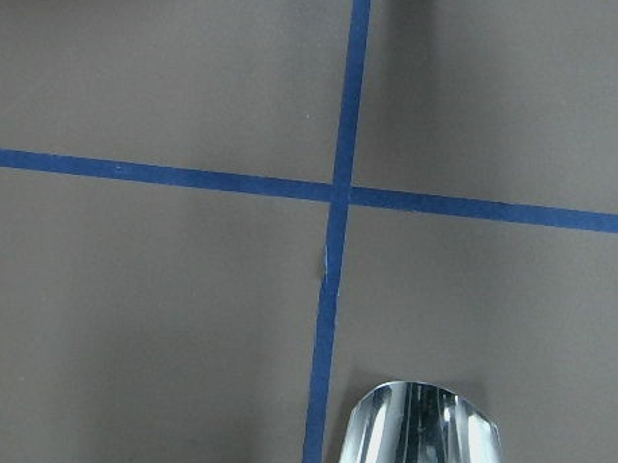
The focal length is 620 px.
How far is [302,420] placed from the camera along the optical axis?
13.07 inches

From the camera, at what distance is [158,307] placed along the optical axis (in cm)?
33.6

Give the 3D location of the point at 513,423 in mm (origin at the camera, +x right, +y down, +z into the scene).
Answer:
(106, 100, 334)

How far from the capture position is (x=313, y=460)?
330 mm

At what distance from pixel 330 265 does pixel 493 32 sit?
0.160 m

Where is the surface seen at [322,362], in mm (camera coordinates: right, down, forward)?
(7, 70, 335)

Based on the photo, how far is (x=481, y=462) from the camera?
12.55 inches

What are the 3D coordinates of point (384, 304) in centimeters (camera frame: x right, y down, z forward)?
(4.0, 3.9, 33.8)

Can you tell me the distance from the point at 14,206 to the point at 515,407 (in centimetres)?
29.1

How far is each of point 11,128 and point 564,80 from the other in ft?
1.022

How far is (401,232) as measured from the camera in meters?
0.342

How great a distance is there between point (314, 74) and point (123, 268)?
0.497 feet

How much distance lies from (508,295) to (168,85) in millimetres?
219

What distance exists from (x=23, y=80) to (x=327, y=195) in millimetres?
186

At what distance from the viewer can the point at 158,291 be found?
1.105ft

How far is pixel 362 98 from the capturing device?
0.348 metres

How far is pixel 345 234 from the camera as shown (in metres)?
0.341

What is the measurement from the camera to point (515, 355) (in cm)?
33.7
